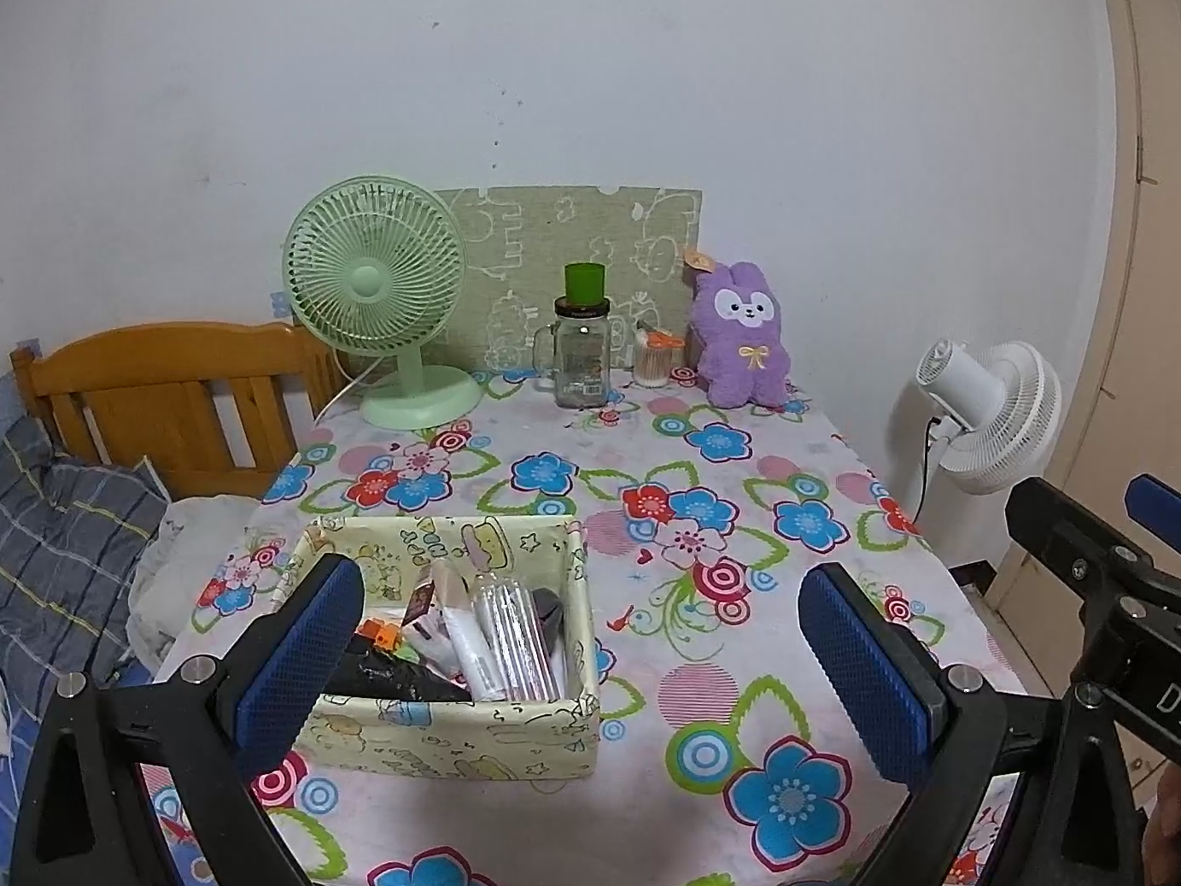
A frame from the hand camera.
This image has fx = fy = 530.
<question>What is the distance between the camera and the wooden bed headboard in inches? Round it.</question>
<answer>Around 30 in.</answer>
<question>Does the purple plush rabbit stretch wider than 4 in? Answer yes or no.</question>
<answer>Yes.</answer>
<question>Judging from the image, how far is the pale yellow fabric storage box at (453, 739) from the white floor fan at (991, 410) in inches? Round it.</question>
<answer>Around 36 in.</answer>
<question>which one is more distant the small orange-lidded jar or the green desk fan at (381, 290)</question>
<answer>The small orange-lidded jar.</answer>
